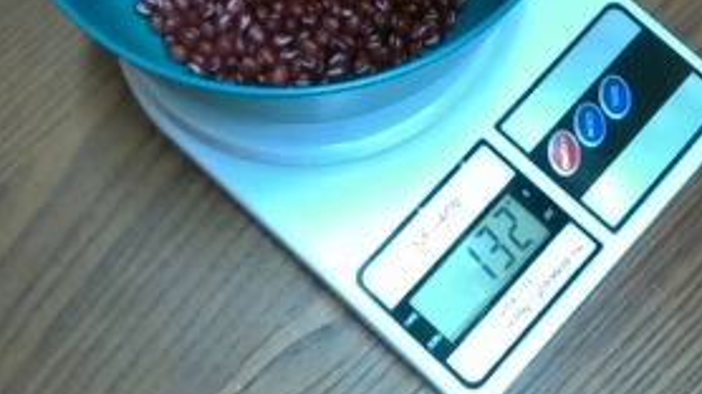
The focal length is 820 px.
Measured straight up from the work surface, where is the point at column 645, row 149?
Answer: 1.6 cm
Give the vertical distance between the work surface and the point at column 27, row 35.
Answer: 0.0 cm
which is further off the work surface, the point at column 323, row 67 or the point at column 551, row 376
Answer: the point at column 323, row 67
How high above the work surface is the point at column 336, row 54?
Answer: 5.0 cm
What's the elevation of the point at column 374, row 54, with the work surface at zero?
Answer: 4.9 cm
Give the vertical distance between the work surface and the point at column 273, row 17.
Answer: 5.3 cm
